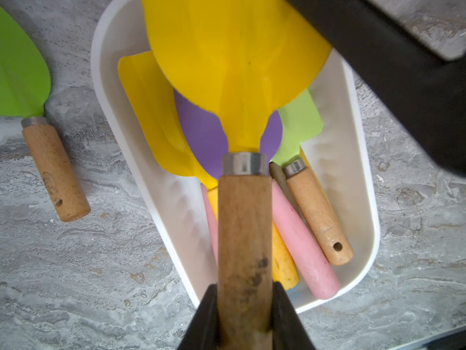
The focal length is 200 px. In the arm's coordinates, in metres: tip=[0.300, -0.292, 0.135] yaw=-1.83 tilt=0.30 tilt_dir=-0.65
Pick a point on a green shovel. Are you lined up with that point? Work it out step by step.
Green shovel: pixel (16, 56)
Where the gripper would land: (230, 206)
Offset right in the image ≈ -0.173 m
Offset up in the image ≈ 0.131 m
Image right, in the arm's axes = (cos(yaw), sin(yaw)) = (cos(-1.83), sin(-1.83)) = (-0.256, -0.967)
Image up, in the arm's axes = (-sin(yaw), cos(yaw)) = (0.967, -0.256)
Move = offset right × image right + offset up × image up = -0.173 × (-0.256, -0.967) + 0.131 × (0.967, -0.256) = (0.171, 0.134) m
Target = tip + move = (0.300, -0.292) + (0.171, 0.134) = (0.471, -0.158) m
Distance to move = √(0.171² + 0.134²) = 0.217 m
Lined up (within 0.02 m)? 0.217 ≥ 0.02, so no
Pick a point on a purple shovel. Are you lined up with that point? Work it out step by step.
Purple shovel: pixel (205, 148)
Where the gripper would land: (230, 206)
Offset right in the image ≈ -0.020 m
Offset up in the image ≈ 0.061 m
Image right, in the arm's axes = (cos(yaw), sin(yaw)) = (cos(-1.83), sin(-1.83)) = (-0.256, -0.967)
Image up, in the arm's axes = (-sin(yaw), cos(yaw)) = (0.967, -0.256)
Move = offset right × image right + offset up × image up = -0.020 × (-0.256, -0.967) + 0.061 × (0.967, -0.256) = (0.064, 0.004) m
Target = tip + move = (0.300, -0.292) + (0.064, 0.004) = (0.364, -0.288) m
Distance to move = √(0.064² + 0.004²) = 0.064 m
Lined up (within 0.02 m)? 0.064 ≥ 0.02, so no
